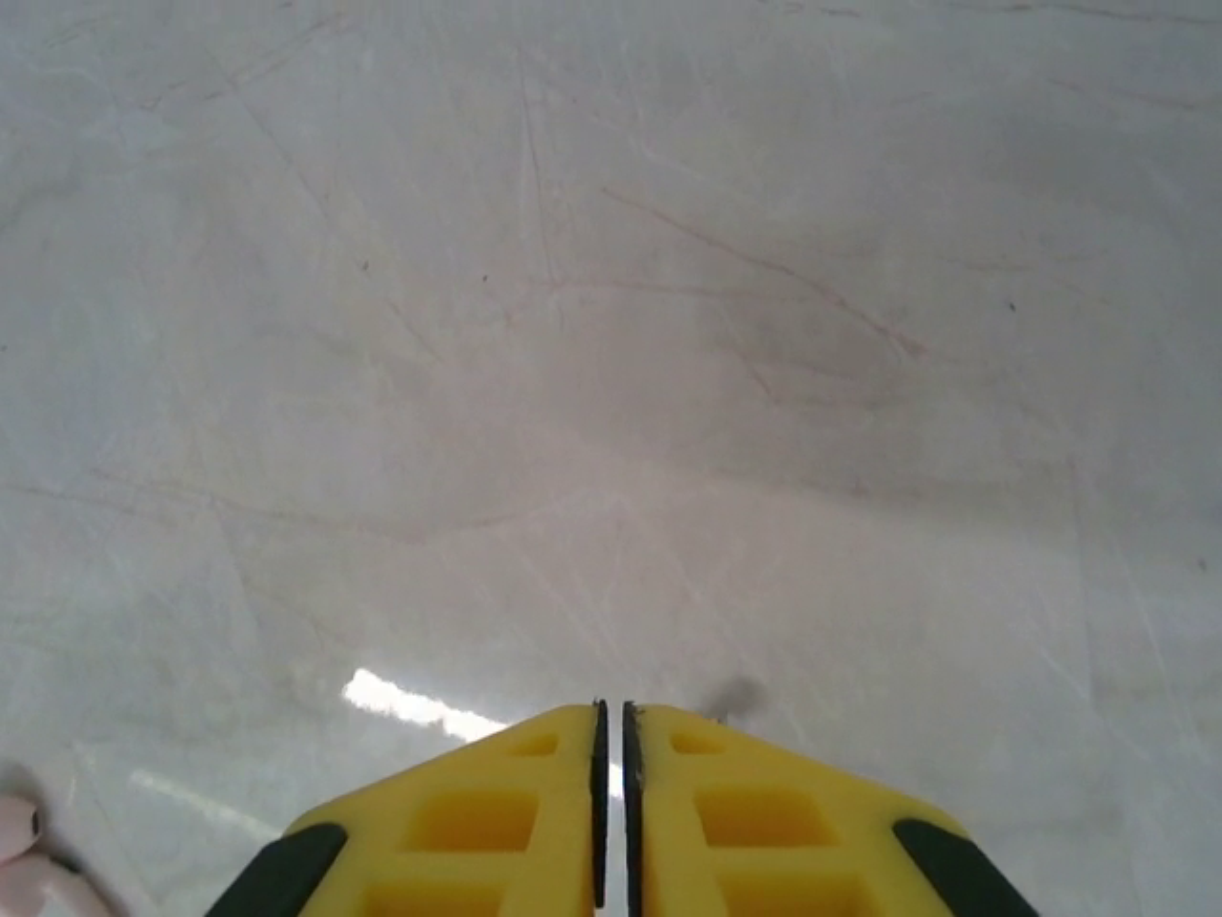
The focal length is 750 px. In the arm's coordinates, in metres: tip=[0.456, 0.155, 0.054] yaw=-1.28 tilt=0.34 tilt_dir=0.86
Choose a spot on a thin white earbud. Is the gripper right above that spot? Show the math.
Thin white earbud: at (35, 887)
Going straight down, the gripper lands at: (656, 619)
Error right in the image ≈ -0.145 m
Error up in the image ≈ -0.077 m
Image right, in the arm's axes = (cos(yaw), sin(yaw)) = (cos(-1.28), sin(-1.28)) = (0.287, -0.958)
Image up, in the arm's axes = (-sin(yaw), cos(yaw)) = (0.958, 0.287)
Move = error right × image right + error up × image up = -0.145 × (0.287, -0.958) + (-0.077) × (0.958, 0.287) = (-0.115, 0.117) m
New position = tip + move = (0.456, 0.155) + (-0.115, 0.117) = (0.341, 0.272) m
Distance to move = √((-0.115)² + 0.117²) = 0.164 m
Lined up (within 0.02 m)? 0.164 ≥ 0.02, so no
